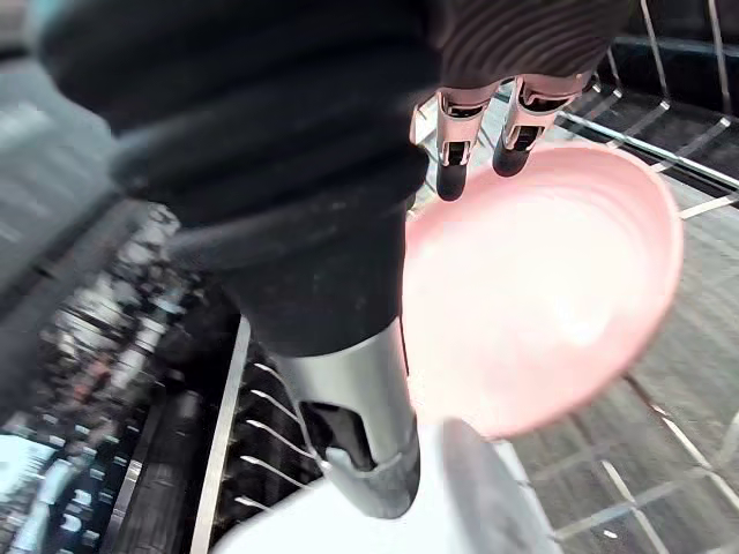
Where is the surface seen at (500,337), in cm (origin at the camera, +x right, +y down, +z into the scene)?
(8.5, 2.8, 21.0)

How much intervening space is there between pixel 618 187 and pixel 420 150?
0.183 m

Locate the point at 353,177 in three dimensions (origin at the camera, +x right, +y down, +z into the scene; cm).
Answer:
(-0.1, -1.6, 4.9)

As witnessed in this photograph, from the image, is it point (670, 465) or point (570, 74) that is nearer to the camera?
point (570, 74)

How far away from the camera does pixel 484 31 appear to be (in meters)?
0.064

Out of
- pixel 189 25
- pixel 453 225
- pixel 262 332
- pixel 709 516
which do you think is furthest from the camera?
pixel 453 225

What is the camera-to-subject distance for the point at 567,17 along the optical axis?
0.063 metres

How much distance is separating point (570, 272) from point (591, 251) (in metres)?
0.016

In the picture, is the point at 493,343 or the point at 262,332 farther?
the point at 493,343

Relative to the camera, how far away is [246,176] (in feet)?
0.154

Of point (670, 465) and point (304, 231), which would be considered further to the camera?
point (670, 465)

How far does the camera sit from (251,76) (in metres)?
0.041

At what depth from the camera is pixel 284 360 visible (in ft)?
0.206

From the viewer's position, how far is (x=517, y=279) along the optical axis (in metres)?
0.226

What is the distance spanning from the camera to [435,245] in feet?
0.915

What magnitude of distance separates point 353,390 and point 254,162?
0.134 ft

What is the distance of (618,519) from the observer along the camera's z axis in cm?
17.7

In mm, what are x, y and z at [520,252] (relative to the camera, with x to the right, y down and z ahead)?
(107, -26, 233)

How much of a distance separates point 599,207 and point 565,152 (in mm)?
38

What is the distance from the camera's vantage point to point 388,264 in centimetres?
5.7

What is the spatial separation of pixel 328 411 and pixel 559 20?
8.4 centimetres

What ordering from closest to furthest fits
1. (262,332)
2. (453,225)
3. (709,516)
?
(262,332)
(709,516)
(453,225)

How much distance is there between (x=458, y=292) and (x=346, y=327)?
0.207 meters
